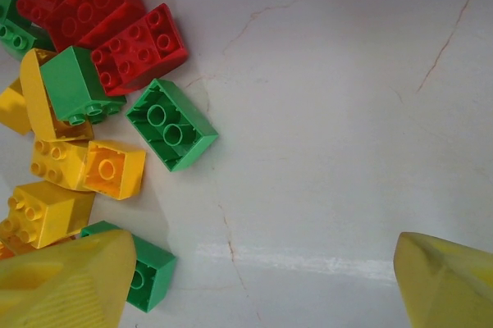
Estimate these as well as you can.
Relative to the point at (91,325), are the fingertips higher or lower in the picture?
higher
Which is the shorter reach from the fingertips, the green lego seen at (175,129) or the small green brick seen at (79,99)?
the green lego
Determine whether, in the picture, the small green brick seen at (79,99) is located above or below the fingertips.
above
